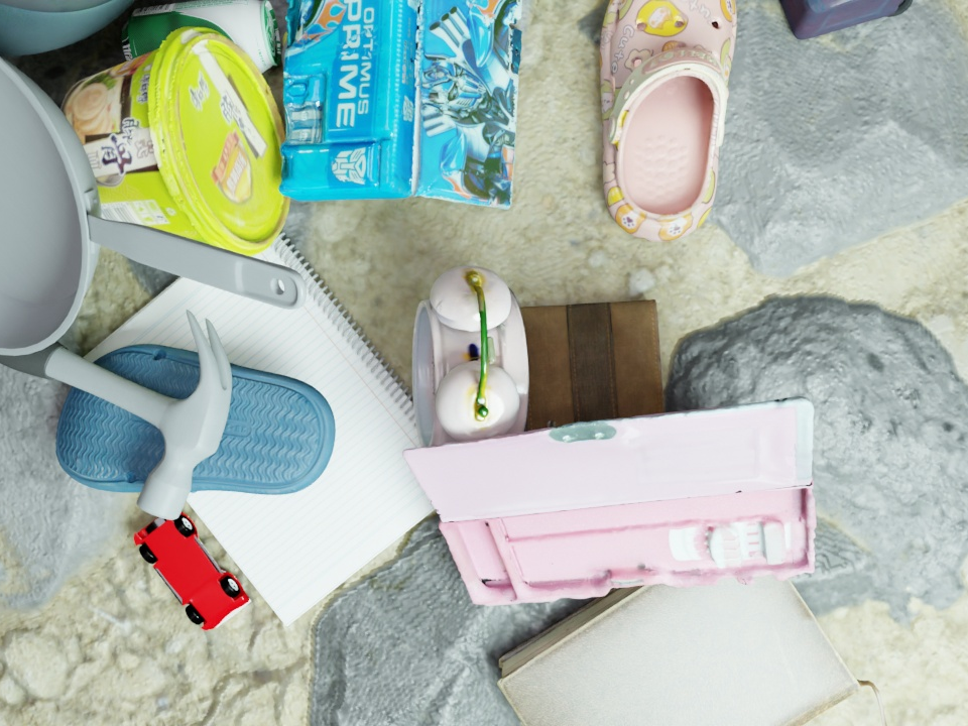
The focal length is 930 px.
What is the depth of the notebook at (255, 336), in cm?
66.8
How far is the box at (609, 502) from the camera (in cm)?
57.4
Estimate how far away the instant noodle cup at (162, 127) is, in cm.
60.7
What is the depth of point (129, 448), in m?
0.61
